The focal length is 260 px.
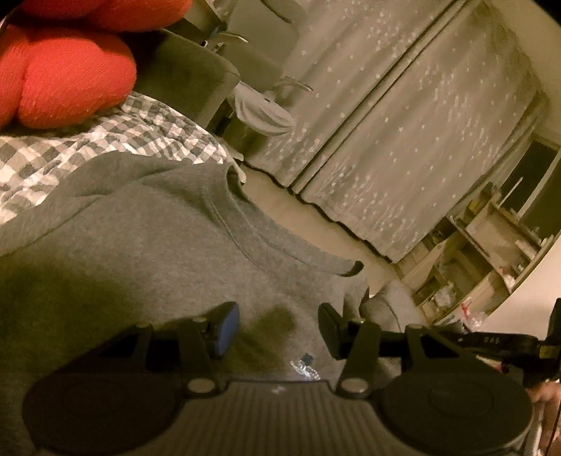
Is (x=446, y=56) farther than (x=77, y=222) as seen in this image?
Yes

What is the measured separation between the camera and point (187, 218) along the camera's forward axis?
16.8 centimetres

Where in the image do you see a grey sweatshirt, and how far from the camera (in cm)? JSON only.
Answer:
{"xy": [147, 239], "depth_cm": 13.6}

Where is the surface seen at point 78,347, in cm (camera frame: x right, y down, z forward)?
(-8.2, 4.2, 7.9)

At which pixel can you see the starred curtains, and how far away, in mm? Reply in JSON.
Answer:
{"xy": [403, 123], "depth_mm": 1466}

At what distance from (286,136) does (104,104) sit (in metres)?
1.47

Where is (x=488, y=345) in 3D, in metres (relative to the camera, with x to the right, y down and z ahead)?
(0.219, 0.103, 0.190)

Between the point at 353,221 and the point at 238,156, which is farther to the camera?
the point at 353,221

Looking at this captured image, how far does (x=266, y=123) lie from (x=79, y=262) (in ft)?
3.54

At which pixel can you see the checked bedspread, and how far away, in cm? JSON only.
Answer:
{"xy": [70, 151], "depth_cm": 15.5}

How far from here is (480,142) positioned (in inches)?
58.57

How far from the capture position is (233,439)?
42 mm

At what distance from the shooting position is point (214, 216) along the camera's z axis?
0.18m

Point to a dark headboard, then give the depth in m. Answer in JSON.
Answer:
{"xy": [186, 81], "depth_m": 0.327}

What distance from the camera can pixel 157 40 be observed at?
0.27 m

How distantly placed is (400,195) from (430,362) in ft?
6.36

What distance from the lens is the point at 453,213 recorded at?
6.433 ft

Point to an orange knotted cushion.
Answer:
(66,81)

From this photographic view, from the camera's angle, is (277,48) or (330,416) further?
(277,48)

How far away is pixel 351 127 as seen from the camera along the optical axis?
4.868 ft

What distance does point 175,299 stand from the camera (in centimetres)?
12.8

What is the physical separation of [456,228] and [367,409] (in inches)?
93.95
